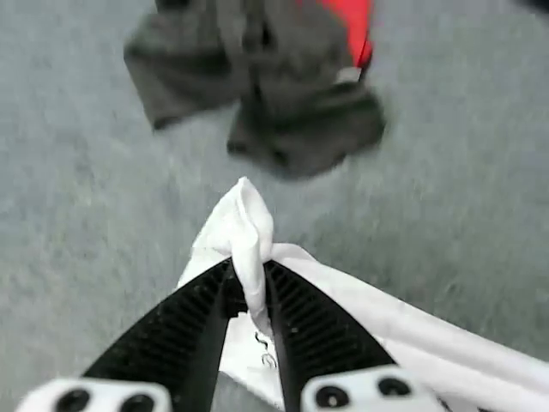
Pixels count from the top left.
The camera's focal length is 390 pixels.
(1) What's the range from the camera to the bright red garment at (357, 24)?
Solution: About 35.5 centimetres.
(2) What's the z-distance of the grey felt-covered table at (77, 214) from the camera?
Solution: About 34.4 centimetres.
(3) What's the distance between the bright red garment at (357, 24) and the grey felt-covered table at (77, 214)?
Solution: About 30.2 centimetres.
